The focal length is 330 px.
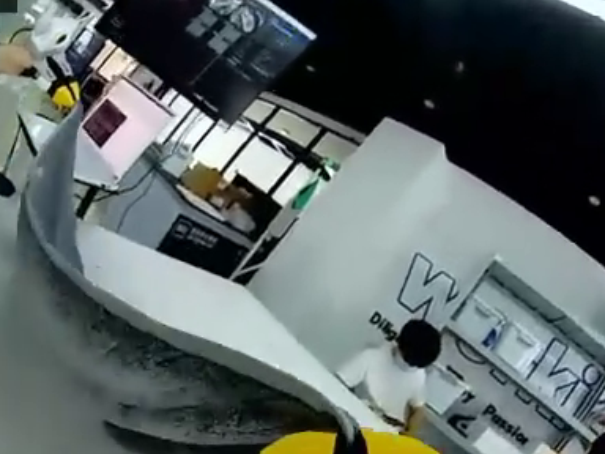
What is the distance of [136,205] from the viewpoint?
2658 mm

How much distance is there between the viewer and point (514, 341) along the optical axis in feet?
6.10

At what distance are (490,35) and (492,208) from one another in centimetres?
180.0

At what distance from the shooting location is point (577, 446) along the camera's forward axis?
178.3 centimetres

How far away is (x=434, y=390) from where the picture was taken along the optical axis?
6.559 ft

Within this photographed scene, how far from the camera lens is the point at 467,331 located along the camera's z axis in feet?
7.07

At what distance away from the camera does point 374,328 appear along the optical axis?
9.954 ft

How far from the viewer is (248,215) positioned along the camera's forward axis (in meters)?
3.21

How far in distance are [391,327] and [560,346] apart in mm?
1732

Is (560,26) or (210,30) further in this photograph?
(560,26)

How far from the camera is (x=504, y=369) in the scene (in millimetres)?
1804

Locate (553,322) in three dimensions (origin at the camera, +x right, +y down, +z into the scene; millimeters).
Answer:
(2266, 814, 2288)

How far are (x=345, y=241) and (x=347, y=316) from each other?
0.73 metres

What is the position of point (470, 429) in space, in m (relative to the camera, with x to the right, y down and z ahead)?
(1.189, 1.460, 1.852)

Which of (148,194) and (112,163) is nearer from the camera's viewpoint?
(112,163)

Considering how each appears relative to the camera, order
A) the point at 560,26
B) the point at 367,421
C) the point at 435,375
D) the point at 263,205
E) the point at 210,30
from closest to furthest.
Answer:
the point at 210,30
the point at 367,421
the point at 560,26
the point at 435,375
the point at 263,205

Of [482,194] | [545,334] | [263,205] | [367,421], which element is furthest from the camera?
[263,205]

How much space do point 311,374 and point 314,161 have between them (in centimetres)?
389.5

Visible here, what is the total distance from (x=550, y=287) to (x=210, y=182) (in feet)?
11.84

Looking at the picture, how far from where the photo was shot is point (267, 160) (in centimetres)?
500.5

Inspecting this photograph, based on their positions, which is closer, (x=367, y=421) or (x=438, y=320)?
(x=367, y=421)

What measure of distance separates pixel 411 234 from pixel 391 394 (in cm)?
195.2

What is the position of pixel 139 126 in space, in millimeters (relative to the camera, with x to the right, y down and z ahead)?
(-471, -295, 842)
